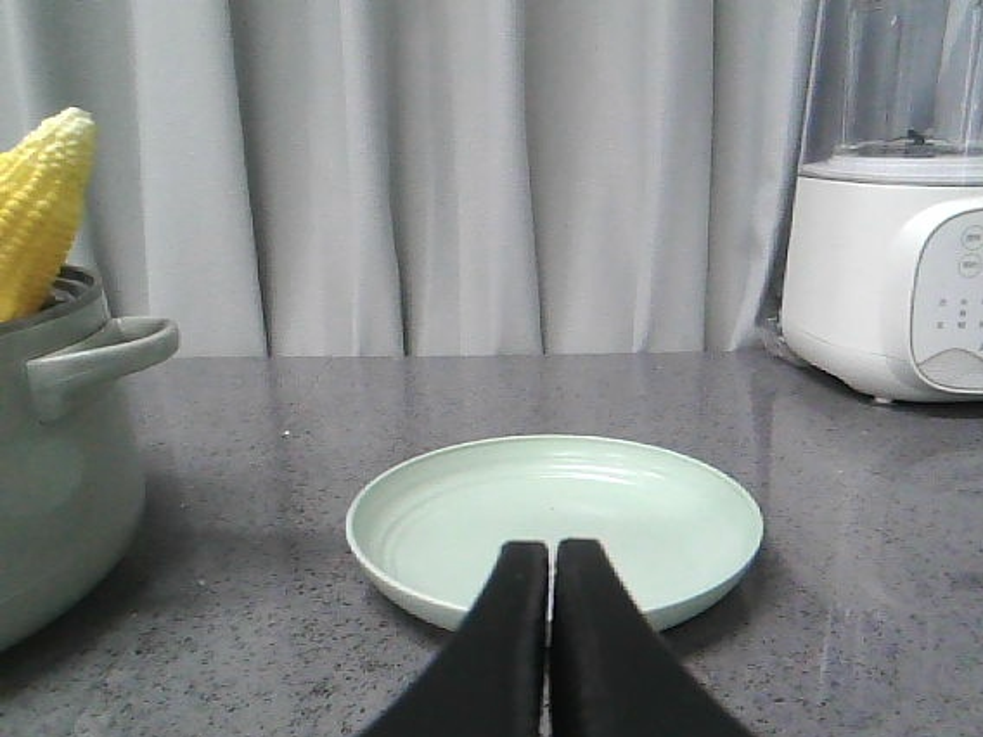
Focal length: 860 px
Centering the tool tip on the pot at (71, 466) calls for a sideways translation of 0.185 metres to the left.
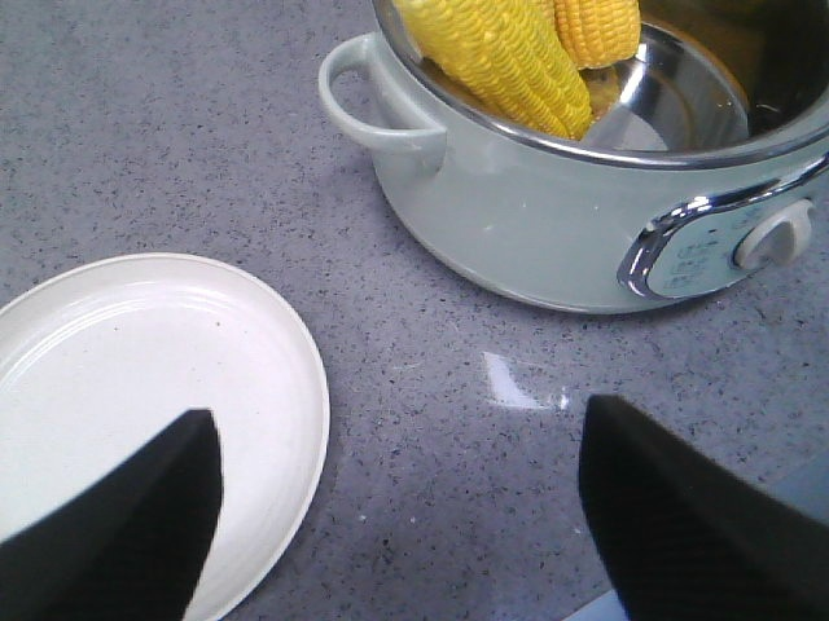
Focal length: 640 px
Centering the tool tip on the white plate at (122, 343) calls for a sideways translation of 0.143 metres to the left.
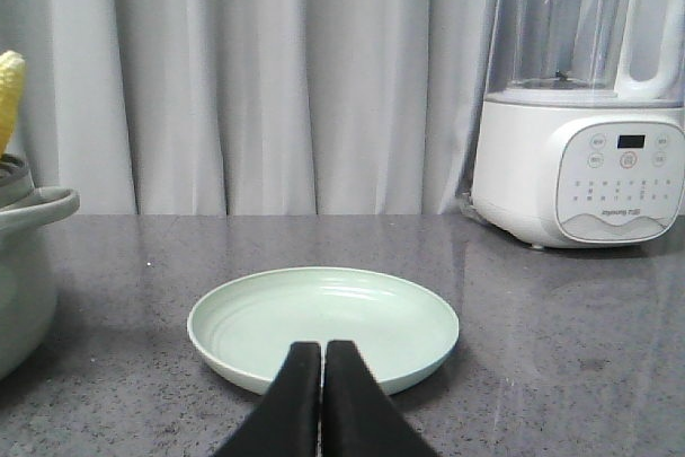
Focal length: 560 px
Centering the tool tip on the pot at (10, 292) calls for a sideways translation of 0.185 metres to the left.
